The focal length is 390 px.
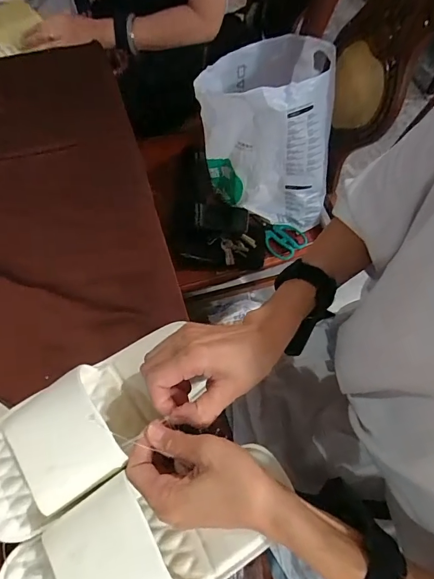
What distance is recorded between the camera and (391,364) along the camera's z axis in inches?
12.62

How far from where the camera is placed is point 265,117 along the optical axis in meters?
0.698

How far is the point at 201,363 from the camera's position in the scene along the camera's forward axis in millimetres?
311

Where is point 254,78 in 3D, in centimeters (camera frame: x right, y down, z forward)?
(8.2, -46.1, 87.3)

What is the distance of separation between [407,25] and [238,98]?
0.921 ft

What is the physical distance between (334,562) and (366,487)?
0.159 meters

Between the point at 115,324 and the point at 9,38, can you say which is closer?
the point at 115,324

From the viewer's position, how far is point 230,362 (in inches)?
12.52

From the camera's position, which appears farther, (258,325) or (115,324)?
(115,324)

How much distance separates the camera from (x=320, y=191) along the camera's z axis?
83.3 centimetres

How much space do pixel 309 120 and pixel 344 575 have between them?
66.7cm

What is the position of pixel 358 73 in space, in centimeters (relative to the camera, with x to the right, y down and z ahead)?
(26.0, -39.6, 73.7)

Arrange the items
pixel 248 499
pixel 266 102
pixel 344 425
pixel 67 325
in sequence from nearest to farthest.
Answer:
pixel 248 499 → pixel 67 325 → pixel 344 425 → pixel 266 102

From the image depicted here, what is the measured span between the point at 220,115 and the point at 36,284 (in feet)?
1.527

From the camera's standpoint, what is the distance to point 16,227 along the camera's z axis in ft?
1.482

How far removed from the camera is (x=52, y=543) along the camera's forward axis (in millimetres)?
280

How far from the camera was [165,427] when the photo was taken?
314 mm

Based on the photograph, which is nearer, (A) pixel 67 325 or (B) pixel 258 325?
(B) pixel 258 325

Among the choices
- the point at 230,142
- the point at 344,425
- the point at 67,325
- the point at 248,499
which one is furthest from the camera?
the point at 230,142

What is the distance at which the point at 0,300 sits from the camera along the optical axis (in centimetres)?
40.3

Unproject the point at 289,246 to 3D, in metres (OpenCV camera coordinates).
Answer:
(0.159, -0.094, 0.869)

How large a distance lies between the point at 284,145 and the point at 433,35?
10.41 inches

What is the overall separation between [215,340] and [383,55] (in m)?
0.629
